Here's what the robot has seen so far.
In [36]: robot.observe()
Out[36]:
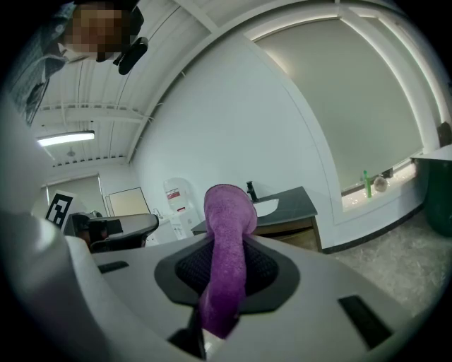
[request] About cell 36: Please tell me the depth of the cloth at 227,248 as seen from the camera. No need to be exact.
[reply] It's roughly 8 cm from the lens.
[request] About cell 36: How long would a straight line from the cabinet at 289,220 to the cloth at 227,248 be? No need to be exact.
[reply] It comes to 45 cm.
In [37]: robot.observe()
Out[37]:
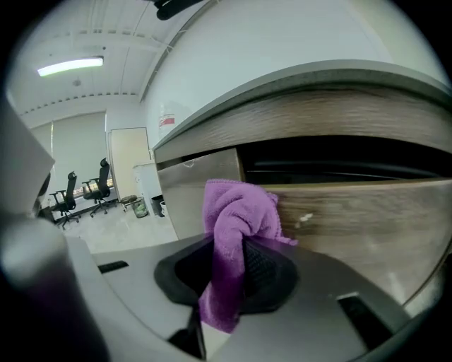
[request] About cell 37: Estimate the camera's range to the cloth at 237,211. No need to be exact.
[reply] Depth: 10 cm.
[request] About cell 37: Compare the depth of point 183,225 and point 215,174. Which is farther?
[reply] I think point 183,225.
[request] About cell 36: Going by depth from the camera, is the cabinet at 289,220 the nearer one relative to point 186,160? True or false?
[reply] true
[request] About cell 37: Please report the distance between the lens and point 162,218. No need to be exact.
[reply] Roughly 131 cm.
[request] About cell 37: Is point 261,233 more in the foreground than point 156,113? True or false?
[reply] true
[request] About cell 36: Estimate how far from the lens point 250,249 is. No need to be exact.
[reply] The depth is 8 cm.
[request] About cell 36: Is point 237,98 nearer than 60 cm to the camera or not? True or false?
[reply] false
